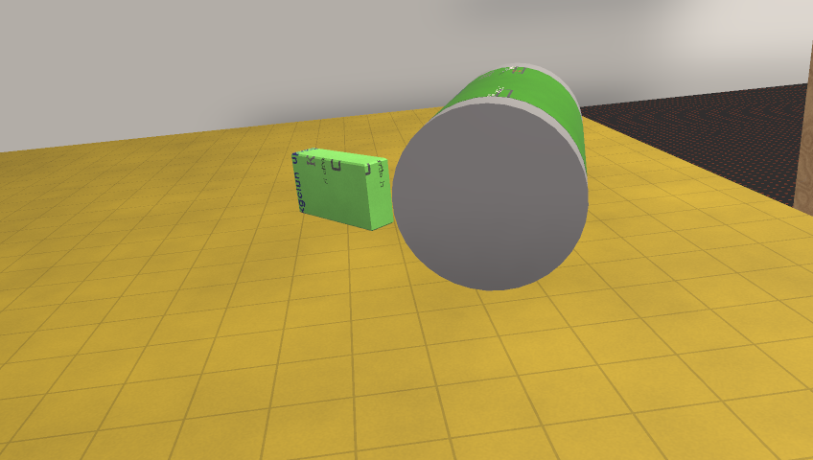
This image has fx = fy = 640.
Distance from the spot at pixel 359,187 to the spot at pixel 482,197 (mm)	97
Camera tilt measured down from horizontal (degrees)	19
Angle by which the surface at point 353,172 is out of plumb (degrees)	0
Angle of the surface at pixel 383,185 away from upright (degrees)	0
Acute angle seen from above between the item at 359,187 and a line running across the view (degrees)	45
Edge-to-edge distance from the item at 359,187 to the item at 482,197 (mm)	23
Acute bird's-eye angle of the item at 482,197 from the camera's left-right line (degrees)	76
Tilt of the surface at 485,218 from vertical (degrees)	0
